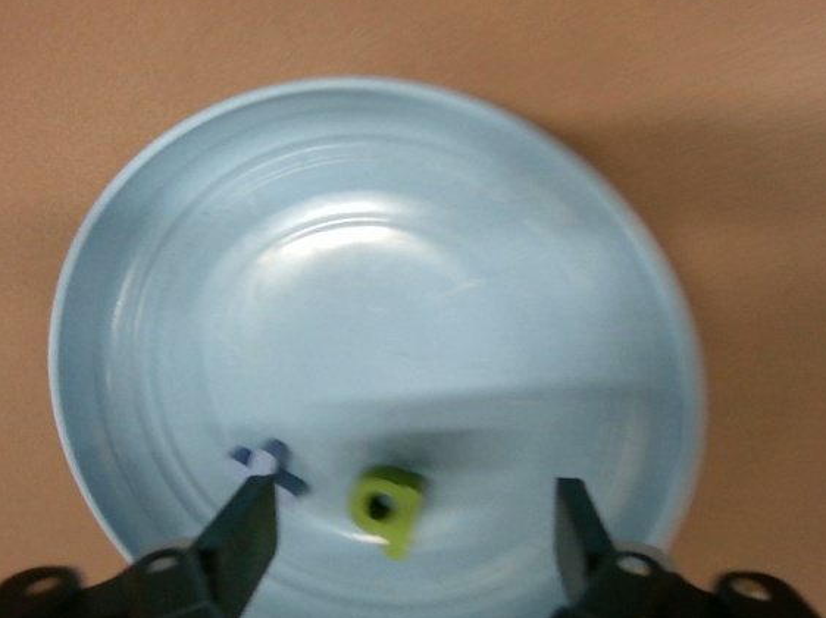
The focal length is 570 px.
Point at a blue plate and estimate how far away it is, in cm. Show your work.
Position in the image: (368, 273)
Opposite edges: (50, 363), (698, 363)
Size in the image = 698 − 50 = 648 px
Real size ≈ 19.4 cm
Depth = focal length × real size ÷ size in the image = 570 × 19.4 ÷ 648 = 17.1 cm
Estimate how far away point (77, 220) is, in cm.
19.3
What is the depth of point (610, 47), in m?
0.16
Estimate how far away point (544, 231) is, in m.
0.17
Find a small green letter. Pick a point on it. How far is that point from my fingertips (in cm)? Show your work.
Where the fingertips would meet: pixel (414, 517), depth ≈ 16.4 cm
Small green letter: pixel (388, 493), depth ≈ 19.4 cm
Ahead = object depth − fingertip depth = 19.4 − 16.4 = 3.0 cm
Right of the fingertips ≈ -1.1 cm
Down from the fingertips ≈ 0.3 cm
Distance = √(ahead² + right² + down²) = √(3.0² + (-1.1)² + 0.3²) = 3.2 cm
